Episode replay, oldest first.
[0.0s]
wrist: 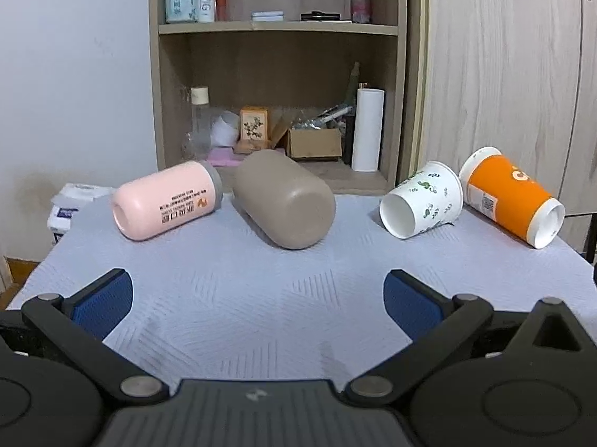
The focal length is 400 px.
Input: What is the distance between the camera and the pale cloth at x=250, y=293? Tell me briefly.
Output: 0.312 m.
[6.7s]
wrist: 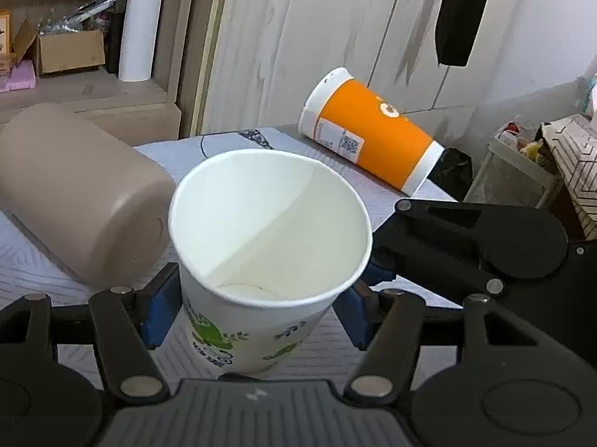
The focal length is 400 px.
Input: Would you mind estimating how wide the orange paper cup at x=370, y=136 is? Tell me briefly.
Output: Just about 0.069 m.
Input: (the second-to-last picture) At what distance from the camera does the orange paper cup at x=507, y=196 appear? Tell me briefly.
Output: I'd say 0.385 m.
